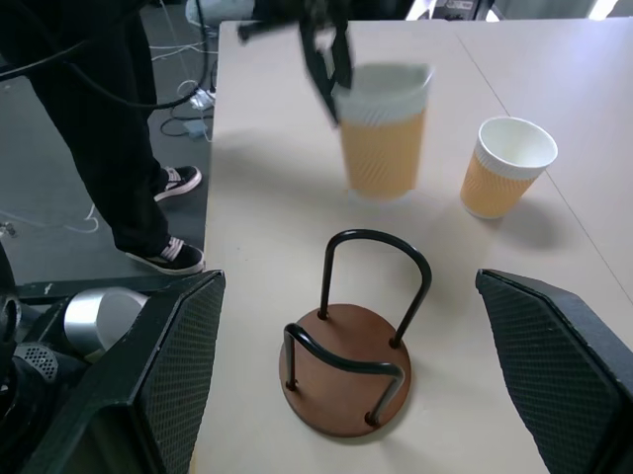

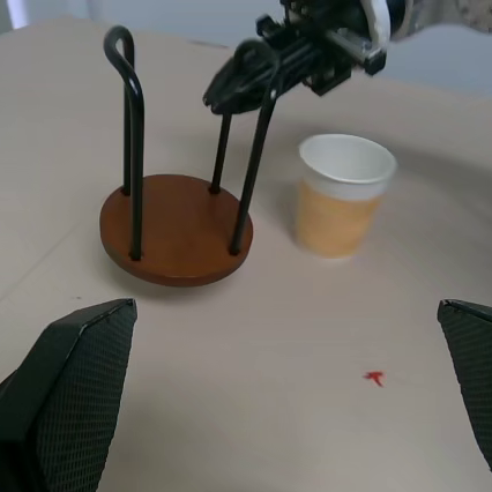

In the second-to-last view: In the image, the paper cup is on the right.
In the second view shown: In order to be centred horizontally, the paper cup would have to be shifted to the left.
